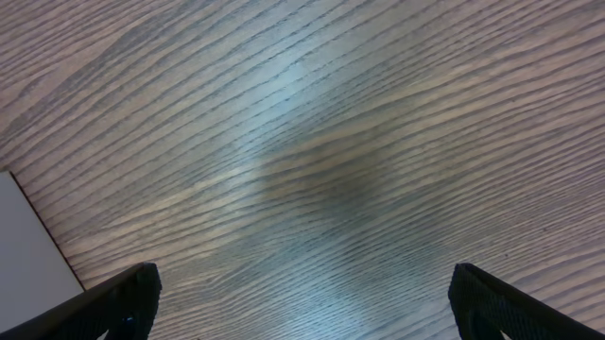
Query: How much left-right adjustment before the fingers are lined up with the container at 27,246? A rough figure will do. Spell it out.
Result: twenty centimetres to the left
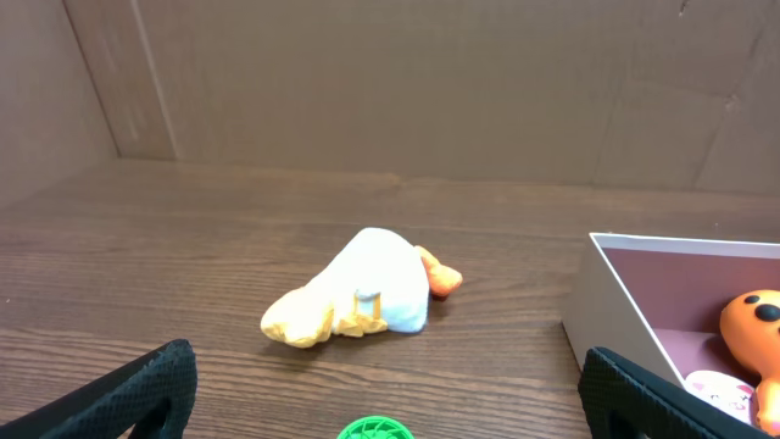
Query: How much left-right adjustment before the fingers are lined up with the duck at 360,299? A rough figure will do. Spell it out.
Result: two centimetres to the left
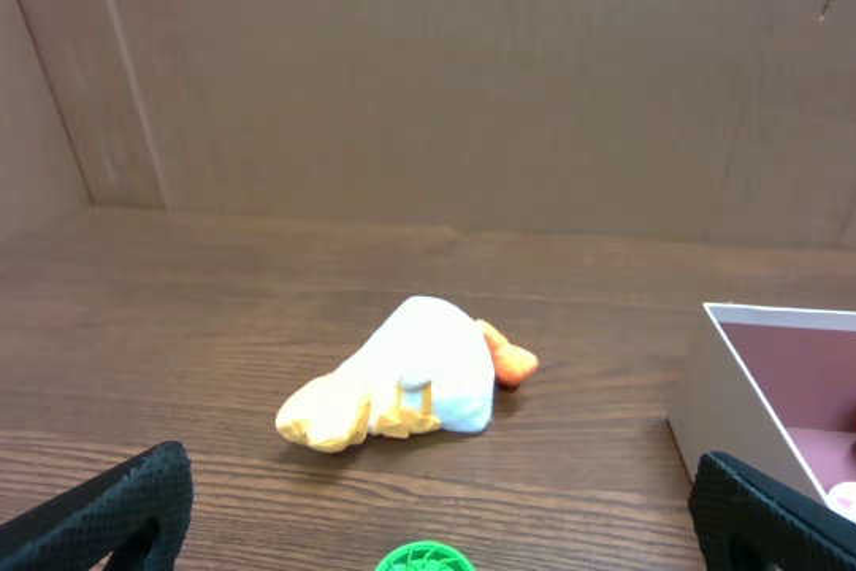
Query: How much left-right adjustment before the fingers are lined up with the duck at 405,390? A rough figure will do. Spell it out.
Result: two centimetres to the left
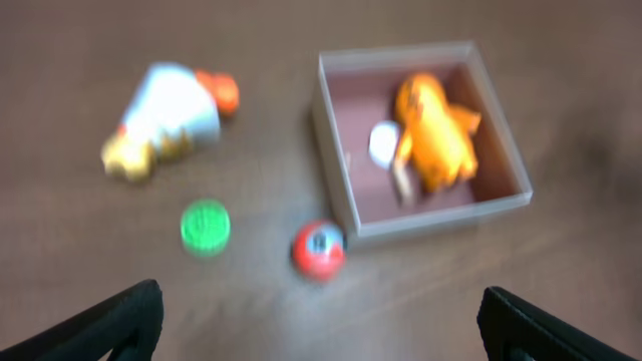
Query: How much left-right adjustment before the fingers are lined up with the container at 353,118? A rough figure will do. Spell it out.
Result: four centimetres to the right
